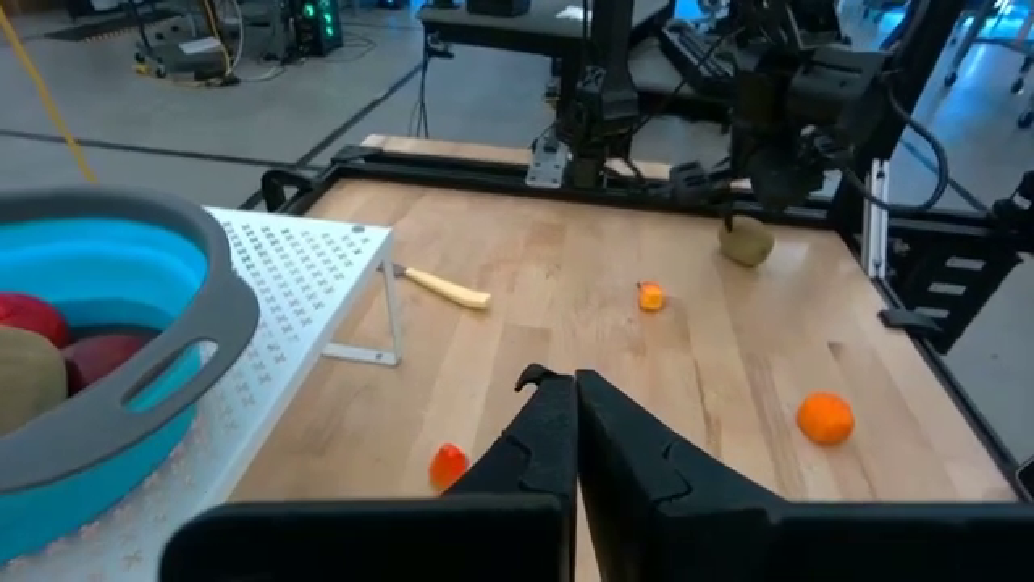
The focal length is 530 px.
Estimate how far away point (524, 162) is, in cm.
85.7
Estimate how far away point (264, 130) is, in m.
3.28
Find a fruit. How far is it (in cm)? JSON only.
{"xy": [743, 243], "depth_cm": 63.2}
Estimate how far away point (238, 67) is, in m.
4.31
